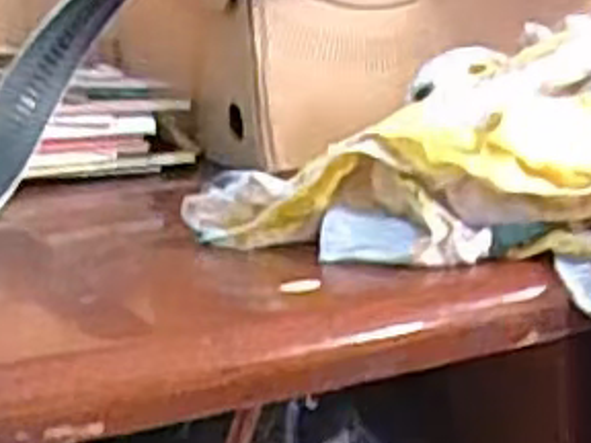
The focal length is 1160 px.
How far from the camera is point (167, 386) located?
0.370 meters

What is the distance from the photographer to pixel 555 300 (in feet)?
1.421

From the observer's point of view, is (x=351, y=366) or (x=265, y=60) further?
(x=265, y=60)

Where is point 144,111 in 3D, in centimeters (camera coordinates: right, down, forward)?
(-9.5, -6.9, 74.4)

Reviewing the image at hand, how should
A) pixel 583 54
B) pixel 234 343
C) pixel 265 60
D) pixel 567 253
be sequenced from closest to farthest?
pixel 234 343
pixel 567 253
pixel 583 54
pixel 265 60

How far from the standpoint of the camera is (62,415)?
35.8 cm

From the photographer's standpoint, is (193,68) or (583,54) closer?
(583,54)

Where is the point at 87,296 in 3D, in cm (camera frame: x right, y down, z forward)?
(-12.6, 4.6, 71.8)

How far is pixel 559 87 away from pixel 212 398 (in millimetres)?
294

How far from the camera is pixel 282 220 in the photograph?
48.7cm

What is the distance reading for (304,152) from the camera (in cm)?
71.1

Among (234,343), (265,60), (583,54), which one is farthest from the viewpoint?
(265,60)

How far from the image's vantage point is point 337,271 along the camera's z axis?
0.455 m

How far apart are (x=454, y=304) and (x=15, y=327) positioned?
351 millimetres

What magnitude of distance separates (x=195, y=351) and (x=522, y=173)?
0.476 feet

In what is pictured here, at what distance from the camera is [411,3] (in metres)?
0.722

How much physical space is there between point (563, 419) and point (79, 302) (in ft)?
0.984

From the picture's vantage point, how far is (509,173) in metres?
0.437

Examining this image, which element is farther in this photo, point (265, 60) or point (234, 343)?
point (265, 60)

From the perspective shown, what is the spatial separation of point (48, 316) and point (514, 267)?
0.350 metres

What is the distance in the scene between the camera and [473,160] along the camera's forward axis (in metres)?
0.441

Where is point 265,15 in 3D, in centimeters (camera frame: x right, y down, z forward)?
(-1.7, -12.2, 69.5)

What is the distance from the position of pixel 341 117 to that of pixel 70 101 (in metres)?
0.166
